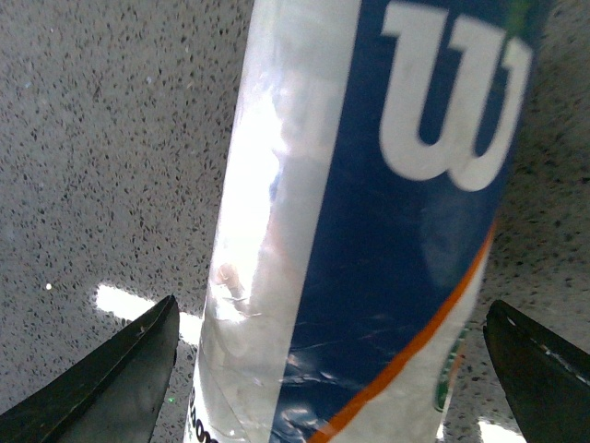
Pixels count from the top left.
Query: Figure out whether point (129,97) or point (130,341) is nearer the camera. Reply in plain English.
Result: Point (130,341).
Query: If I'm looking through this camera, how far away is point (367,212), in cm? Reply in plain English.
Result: Roughly 7.3 centimetres.
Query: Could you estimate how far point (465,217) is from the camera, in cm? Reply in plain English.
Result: The camera is 7.7 centimetres from point (465,217).
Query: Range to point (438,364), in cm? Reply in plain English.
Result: Maybe 8.6 centimetres.
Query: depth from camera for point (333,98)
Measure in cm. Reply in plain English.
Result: Roughly 7.0 centimetres.
